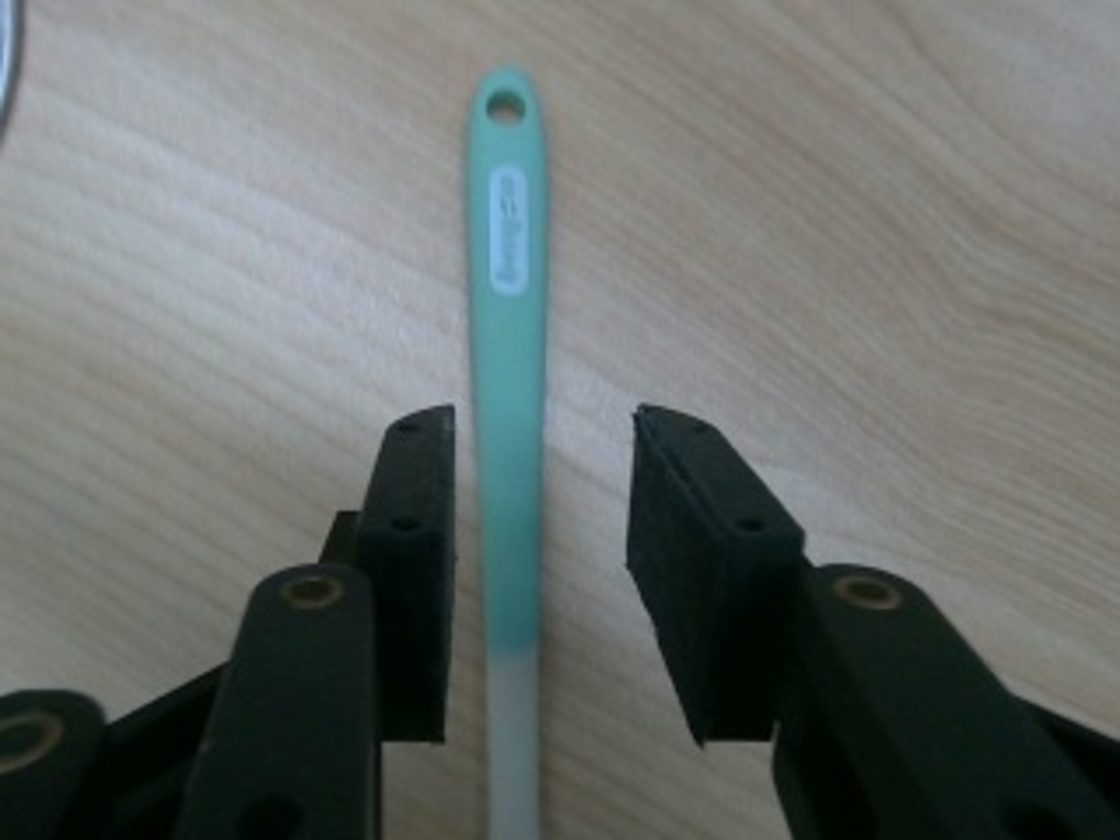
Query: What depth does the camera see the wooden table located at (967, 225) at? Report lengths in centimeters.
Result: Roughly 15.1 cm.
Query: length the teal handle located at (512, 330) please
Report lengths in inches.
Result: Roughly 4.3 in at its longest.
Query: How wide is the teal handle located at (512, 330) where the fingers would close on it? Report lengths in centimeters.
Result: About 1.3 cm, judging by the image.
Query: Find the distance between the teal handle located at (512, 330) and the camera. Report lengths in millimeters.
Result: It's about 142 mm away.
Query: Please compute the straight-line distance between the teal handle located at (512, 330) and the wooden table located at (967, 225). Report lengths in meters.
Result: Somewhere around 0.094 m.
